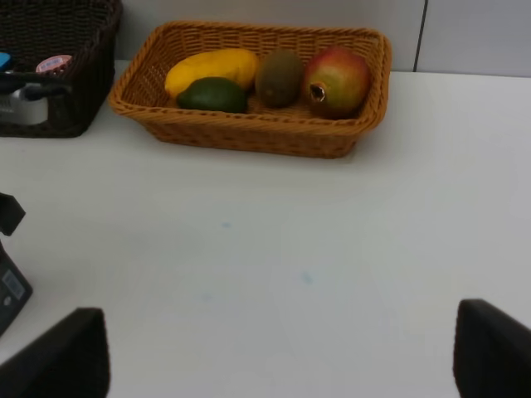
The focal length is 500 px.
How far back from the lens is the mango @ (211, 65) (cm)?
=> 60.8 cm
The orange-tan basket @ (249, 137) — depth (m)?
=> 0.546 m
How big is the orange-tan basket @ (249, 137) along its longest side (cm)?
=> 29.9 cm
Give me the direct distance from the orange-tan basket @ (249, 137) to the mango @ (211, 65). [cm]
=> 12.3 cm
